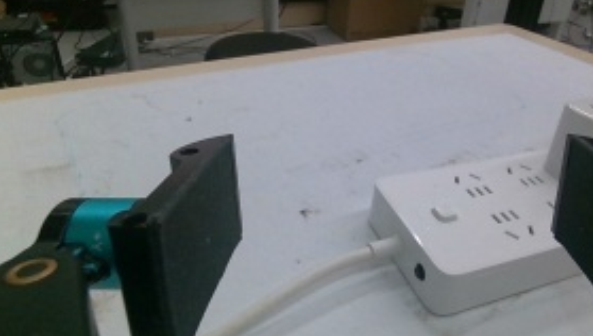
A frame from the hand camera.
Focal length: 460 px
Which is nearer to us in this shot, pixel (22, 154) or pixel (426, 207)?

pixel (426, 207)

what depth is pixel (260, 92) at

454 millimeters

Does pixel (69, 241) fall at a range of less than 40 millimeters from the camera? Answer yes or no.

no

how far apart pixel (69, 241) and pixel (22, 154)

312 millimeters

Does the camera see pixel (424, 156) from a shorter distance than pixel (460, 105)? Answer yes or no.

yes

